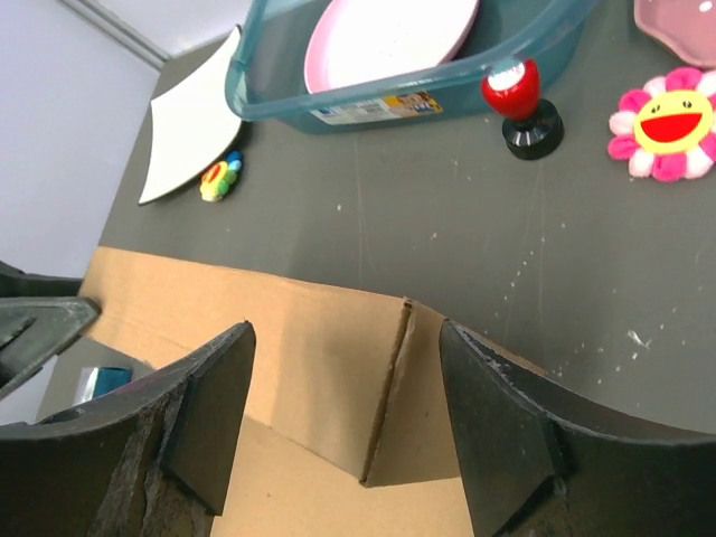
### Along the approach direction, how far is the pink dotted plate near [364, 39] past the fingertips?
(A) 0.412m
(B) 0.243m
A

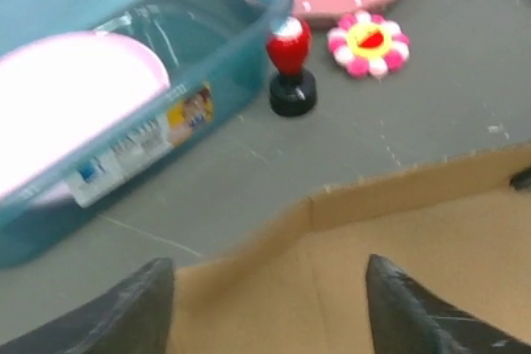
### Along the approach direction, how far is the pink plate near [54, 92] past the fingertips?
(A) 1.211m
(B) 0.295m
(C) 0.598m
(D) 0.146m
B

